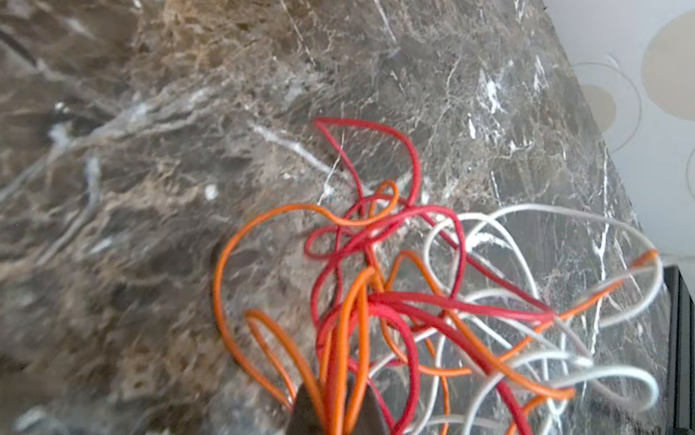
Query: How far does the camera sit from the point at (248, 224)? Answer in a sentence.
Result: The point at (248, 224) appears at a camera distance of 13.3 centimetres.
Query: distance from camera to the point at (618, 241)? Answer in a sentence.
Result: The point at (618, 241) is at a depth of 38.9 centimetres.
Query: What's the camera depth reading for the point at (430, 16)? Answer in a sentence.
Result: Measured from the camera, the point at (430, 16) is 24.7 centimetres away.
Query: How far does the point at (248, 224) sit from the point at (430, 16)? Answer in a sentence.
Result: The vector from the point at (430, 16) to the point at (248, 224) has a length of 17.7 centimetres.
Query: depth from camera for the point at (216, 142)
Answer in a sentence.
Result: Looking through the camera, the point at (216, 142) is about 13.1 centimetres away.
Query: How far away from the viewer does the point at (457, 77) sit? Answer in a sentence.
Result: The z-distance from the camera to the point at (457, 77) is 25.3 centimetres.
